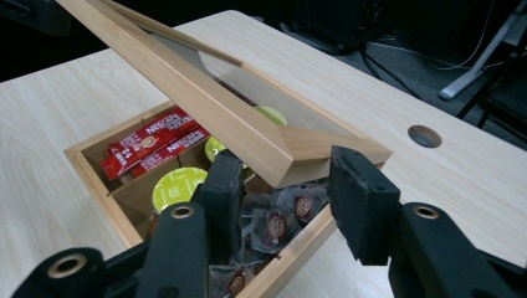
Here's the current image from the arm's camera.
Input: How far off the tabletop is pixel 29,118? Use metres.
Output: Its height is 0.000m.
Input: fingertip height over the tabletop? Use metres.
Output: I'd estimate 0.196m.
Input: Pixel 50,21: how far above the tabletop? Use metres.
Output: Its height is 0.201m.
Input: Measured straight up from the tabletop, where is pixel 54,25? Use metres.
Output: It's 0.199m up.
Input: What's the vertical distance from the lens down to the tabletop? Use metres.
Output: The camera is at 0.283m.
